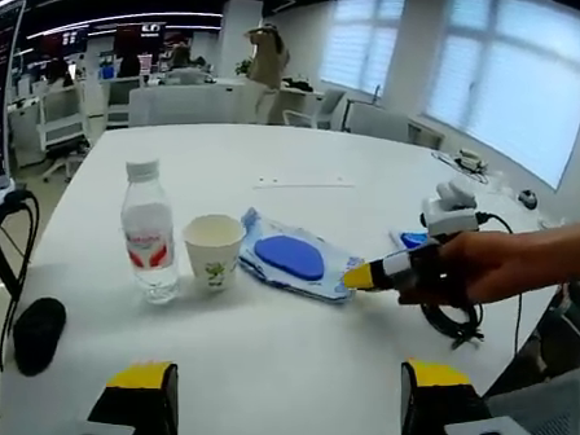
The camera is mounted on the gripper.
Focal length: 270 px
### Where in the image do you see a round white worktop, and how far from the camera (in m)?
x=282, y=352, 0.286 m

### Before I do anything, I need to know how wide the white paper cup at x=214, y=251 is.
About 0.060 m

